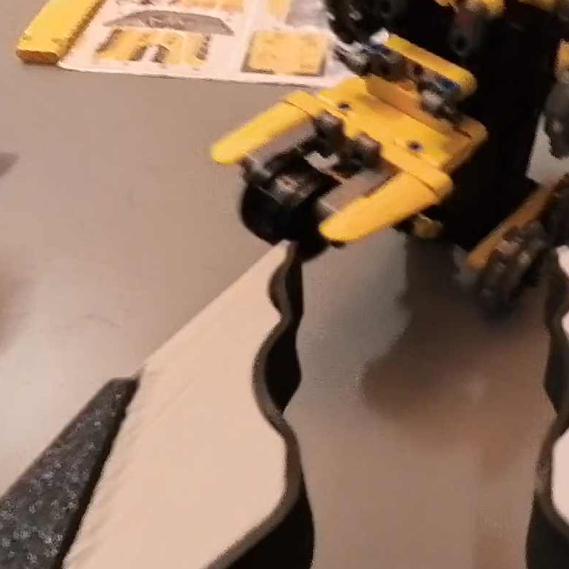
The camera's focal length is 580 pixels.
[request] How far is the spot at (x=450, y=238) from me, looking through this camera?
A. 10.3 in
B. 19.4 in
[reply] A. 10.3 in
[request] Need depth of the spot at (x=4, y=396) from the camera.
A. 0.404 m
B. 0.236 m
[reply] B. 0.236 m
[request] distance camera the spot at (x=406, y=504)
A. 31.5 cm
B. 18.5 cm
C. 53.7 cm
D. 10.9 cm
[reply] B. 18.5 cm
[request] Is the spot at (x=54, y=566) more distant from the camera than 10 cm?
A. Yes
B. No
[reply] B. No
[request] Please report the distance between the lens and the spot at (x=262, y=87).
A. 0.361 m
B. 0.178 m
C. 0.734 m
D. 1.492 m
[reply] A. 0.361 m
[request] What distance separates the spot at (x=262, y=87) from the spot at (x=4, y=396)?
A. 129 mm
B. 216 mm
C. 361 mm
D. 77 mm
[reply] B. 216 mm
